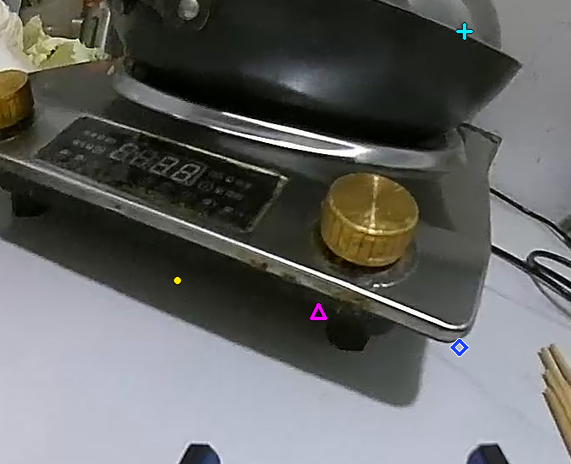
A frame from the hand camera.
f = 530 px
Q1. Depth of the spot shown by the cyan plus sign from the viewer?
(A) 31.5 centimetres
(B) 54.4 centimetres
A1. A

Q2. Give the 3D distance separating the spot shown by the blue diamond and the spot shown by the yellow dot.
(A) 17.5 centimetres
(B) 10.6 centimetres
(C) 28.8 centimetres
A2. A

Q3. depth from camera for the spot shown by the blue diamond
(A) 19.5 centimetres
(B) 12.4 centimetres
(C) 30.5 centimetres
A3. C

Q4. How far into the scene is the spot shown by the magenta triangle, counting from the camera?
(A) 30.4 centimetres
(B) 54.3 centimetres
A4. A

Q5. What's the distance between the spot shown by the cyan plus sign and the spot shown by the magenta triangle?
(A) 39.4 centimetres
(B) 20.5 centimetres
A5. B

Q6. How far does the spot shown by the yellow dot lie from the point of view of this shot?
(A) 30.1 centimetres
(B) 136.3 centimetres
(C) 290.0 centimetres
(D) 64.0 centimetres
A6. A

